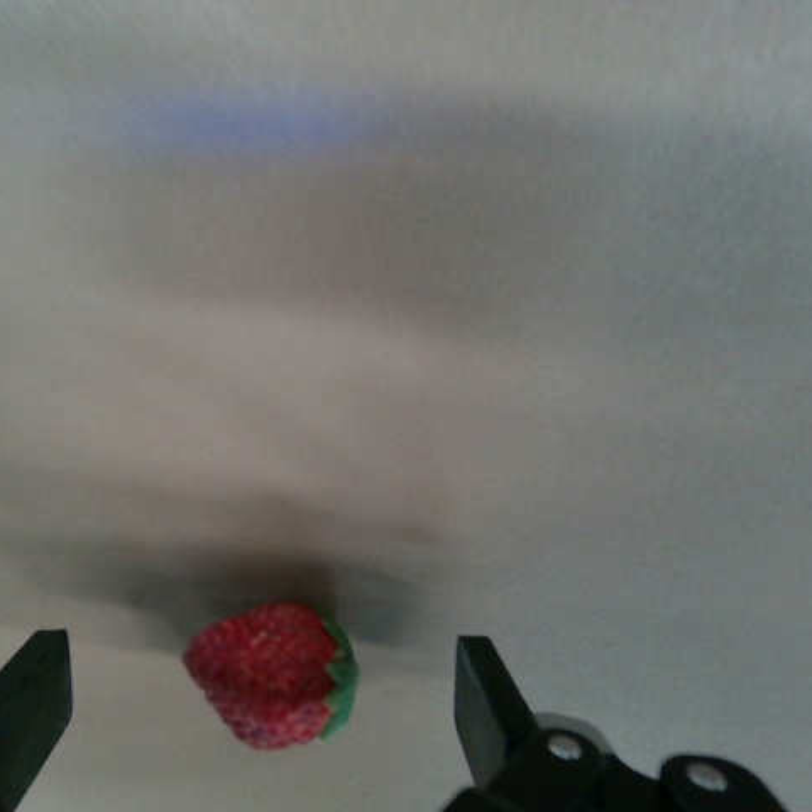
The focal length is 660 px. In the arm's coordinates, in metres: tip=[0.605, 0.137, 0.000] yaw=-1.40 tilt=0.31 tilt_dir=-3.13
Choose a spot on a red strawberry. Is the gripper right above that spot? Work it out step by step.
Red strawberry: pixel (276, 669)
Spot straight below the gripper: (269, 646)
Offset right in the image ≈ 0.004 m
Offset up in the image ≈ 0.011 m (measured parallel to the ground, though from here the point appears below the landing spot)
Image right, in the arm's axes = (cos(yaw), sin(yaw)) = (cos(-1.40), sin(-1.40)) = (0.170, -0.985)
Image up, in the arm's axes = (-sin(yaw), cos(yaw)) = (0.985, 0.170)
Move = offset right × image right + offset up × image up = 0.004 × (0.170, -0.985) + 0.011 × (0.985, 0.170) = (0.012, -0.002) m
Goal = tip + move = (0.605, 0.137) + (0.012, -0.002) = (0.617, 0.135) m
Length of the move = √(0.012² + (-0.002)²) = 0.012 m
Lined up (within 0.02 m)? 0.012 < 0.02, so yes
